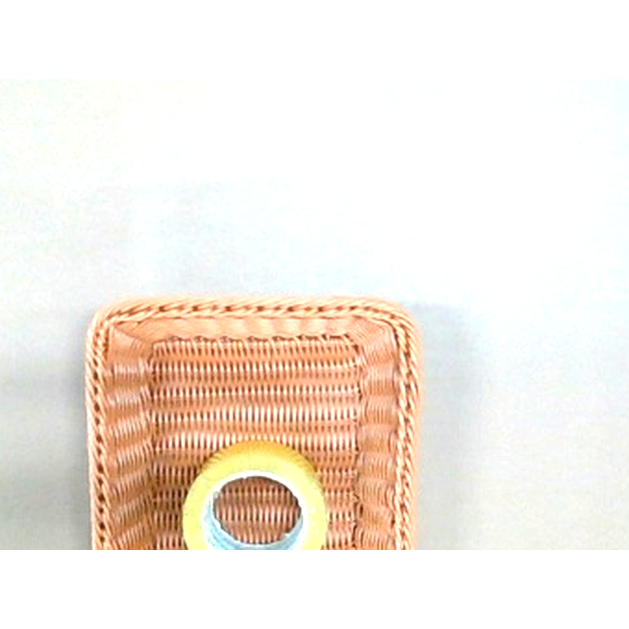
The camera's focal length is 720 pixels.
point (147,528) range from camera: 0.57 m.
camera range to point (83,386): 0.57 m.
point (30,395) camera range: 0.57 m.
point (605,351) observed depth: 0.59 m.
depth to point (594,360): 0.59 m.
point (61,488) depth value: 0.57 m.
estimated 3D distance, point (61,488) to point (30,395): 0.08 m.
